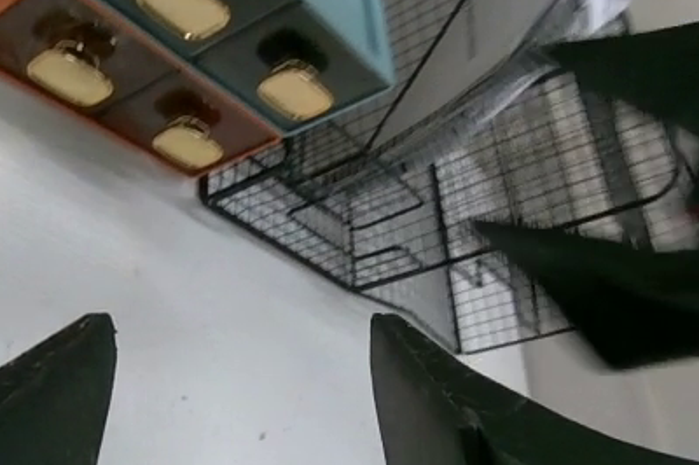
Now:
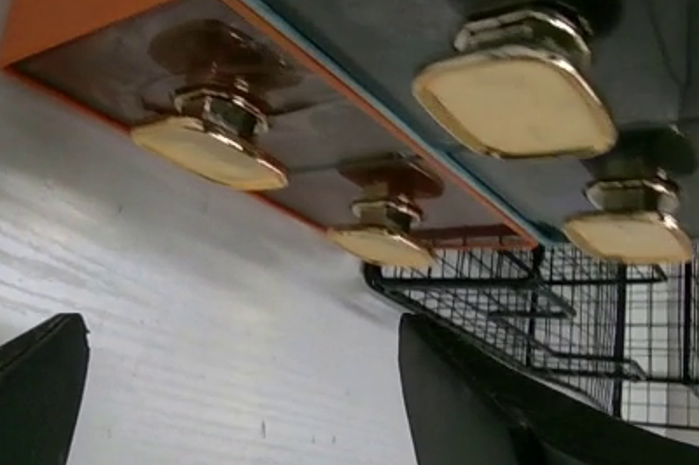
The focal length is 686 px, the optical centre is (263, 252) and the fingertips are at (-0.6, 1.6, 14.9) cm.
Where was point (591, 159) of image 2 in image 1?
[253, 48]
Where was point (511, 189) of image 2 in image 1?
[243, 90]
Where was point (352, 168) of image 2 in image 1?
[159, 99]
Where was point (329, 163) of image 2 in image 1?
[139, 88]
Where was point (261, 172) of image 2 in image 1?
[96, 85]
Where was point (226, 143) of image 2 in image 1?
[74, 62]
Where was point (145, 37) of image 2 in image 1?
[29, 20]
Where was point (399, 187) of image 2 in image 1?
[191, 112]
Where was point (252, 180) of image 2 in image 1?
[92, 96]
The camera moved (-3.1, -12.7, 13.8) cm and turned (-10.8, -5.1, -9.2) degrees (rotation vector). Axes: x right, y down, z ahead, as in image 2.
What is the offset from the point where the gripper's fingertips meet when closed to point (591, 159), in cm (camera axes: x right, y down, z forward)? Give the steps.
Match in image 1: (253, 48)
Lens distortion: small
Without the rotation = (253, 48) rotated by (10.8, 5.1, 9.2) degrees = (362, -98)
Shift in y = -98 - 159 = -257 px
Pixels from centre = -98 - 252 = -350 px
Depth = (focal length · move down - pixels from centre · move ahead) / shift = (686 · (-12.7) - (-350) · 13.8) / (-257) = (-8712.2 - (-4830)) / (-257) = -3882.2 / (-257) = 15.1 cm
Right of the camera = (x - centre x) · depth / focal length = (591 - 263) · 15.1 / 686 = 7.2 cm
Down from the camera = (y - centre y) · depth / focal length = (159 - 252) · 15.1 / 686 = -2.0 cm
From the fingertips = (right, down, depth) - fingertips = (7.2, -2.0, 15.1) - (-0.6, 1.6, 14.9) = (7.8, -3.6, 0.2) cm
Is that point where the fingertips would close? no
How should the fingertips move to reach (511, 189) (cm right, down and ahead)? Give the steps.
Match in image 1: (243, 90)
Lens distortion: small
Without the rotation = (243, 90) rotated by (10.8, 5.1, 9.2) degrees = (344, -51)
Shift in y = -51 - 189 = -240 px
Pixels from centre = -51 - 252 = -303 px
Depth = (focal length · move down - pixels from centre · move ahead) / shift = (686 · (-12.7) - (-303) · 13.8) / (-240) = (-8712.2 - (-4181.4)) / (-240) = -4530.8 / (-240) = 18.9 cm
Right of the camera = (x - centre x) · depth / focal length = (511 - 263) · 18.9 / 686 = 6.8 cm
Down from the camera = (y - centre y) · depth / focal length = (189 - 252) · 18.9 / 686 = -1.7 cm
From the fingertips = (right, down, depth) - fingertips = (6.8, -1.7, 18.9) - (-0.6, 1.6, 14.9) = (7.4, -3.3, 4.0) cm
Is that point where the fingertips would close? no
